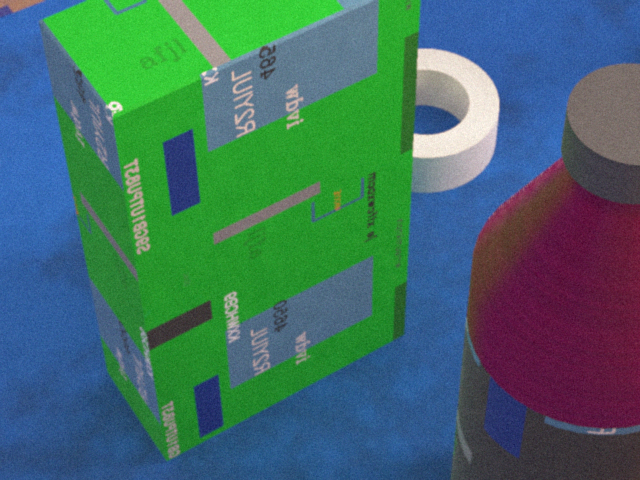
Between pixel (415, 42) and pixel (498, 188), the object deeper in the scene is pixel (498, 188).
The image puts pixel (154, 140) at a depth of 16.8 inches.
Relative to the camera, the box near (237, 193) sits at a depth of 18.1 inches.
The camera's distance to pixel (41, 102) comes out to 25.0 inches.
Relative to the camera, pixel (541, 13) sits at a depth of 26.0 inches.
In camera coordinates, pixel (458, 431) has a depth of 18.4 inches.
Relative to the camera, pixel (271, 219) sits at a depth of 18.8 inches.
